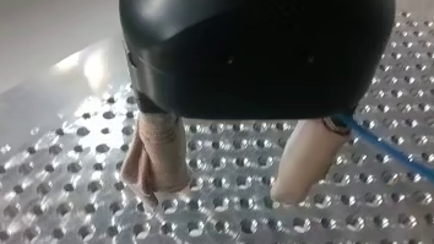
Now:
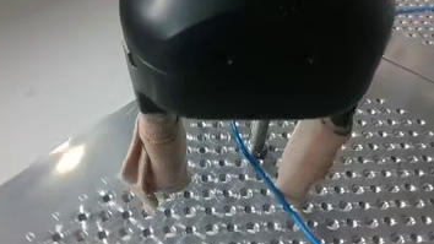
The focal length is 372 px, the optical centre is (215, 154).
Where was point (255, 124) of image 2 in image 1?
hidden
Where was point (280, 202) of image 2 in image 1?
hidden
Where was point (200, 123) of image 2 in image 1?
hidden
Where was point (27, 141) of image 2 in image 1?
[37, 55]
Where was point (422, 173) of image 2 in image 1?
out of view
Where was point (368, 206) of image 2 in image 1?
[387, 110]
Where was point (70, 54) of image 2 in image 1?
out of view
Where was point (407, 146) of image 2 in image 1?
out of view
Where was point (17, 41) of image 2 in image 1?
out of view
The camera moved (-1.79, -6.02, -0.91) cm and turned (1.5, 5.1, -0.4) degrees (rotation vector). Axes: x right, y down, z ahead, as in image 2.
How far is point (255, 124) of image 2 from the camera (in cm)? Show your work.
Same point in image 1: hidden, so can't triangulate
Depth ≈ 27.6 cm
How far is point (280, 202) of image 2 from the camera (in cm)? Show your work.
Same point in image 1: hidden, so can't triangulate
Depth ≈ 26.8 cm
